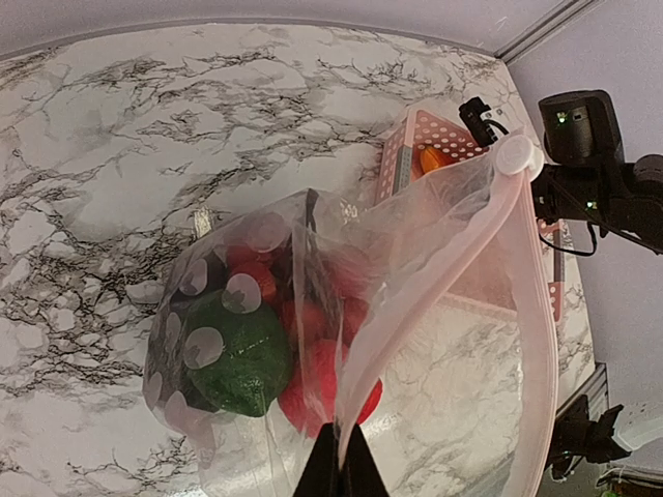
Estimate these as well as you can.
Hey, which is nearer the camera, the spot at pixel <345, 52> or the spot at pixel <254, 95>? The spot at pixel <254, 95>.
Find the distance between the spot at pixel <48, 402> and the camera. 24 centimetres.
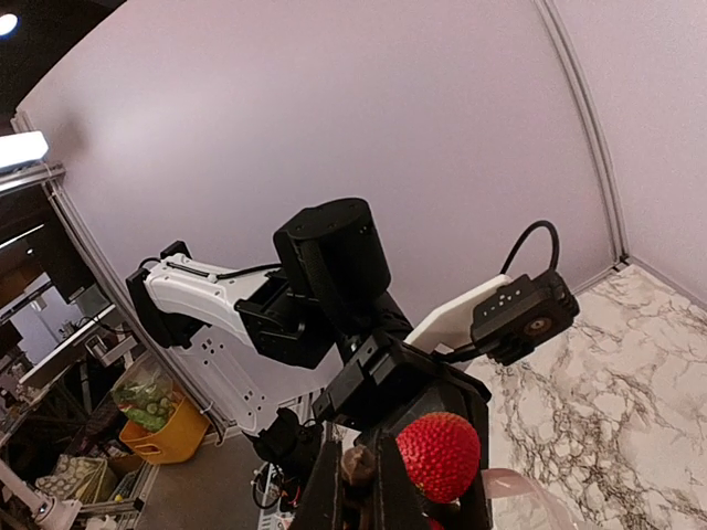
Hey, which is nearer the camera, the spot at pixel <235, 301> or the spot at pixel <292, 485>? The spot at pixel <235, 301>.
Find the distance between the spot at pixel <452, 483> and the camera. 10 centimetres.
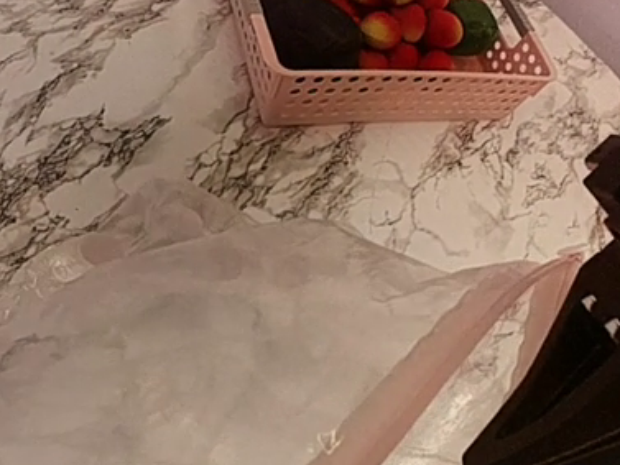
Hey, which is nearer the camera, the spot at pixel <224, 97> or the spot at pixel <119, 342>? The spot at pixel <119, 342>.
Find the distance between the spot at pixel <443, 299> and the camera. 45 centimetres.
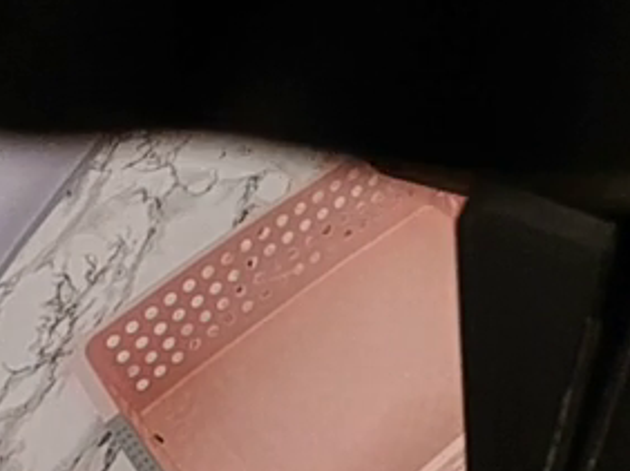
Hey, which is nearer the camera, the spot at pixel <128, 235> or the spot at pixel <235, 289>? The spot at pixel <235, 289>.
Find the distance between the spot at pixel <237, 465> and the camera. 46 centimetres.
